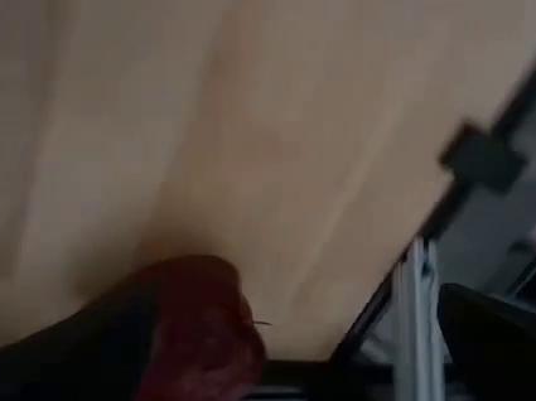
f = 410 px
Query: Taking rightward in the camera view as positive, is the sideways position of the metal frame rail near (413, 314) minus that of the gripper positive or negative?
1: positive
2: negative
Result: 1
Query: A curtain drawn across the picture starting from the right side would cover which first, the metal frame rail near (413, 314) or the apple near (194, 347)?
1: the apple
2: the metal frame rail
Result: 2
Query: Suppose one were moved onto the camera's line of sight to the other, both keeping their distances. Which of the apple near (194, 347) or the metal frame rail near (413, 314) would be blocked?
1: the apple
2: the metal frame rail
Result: 2
